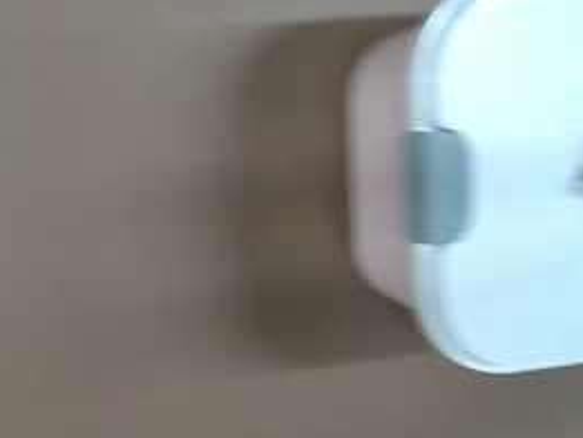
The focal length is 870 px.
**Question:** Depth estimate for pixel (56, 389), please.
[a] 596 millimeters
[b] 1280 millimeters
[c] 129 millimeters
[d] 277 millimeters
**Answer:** [a]

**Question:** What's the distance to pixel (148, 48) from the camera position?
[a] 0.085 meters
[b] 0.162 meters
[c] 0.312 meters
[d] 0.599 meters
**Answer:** [d]

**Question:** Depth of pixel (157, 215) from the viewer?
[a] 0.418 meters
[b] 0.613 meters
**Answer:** [b]

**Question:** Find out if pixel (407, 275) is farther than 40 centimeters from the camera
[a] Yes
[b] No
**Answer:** [a]

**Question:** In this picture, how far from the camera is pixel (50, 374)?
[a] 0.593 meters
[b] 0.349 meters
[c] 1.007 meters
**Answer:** [a]

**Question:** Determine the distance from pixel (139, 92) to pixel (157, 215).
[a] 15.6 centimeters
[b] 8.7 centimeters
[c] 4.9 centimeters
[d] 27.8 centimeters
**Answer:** [b]

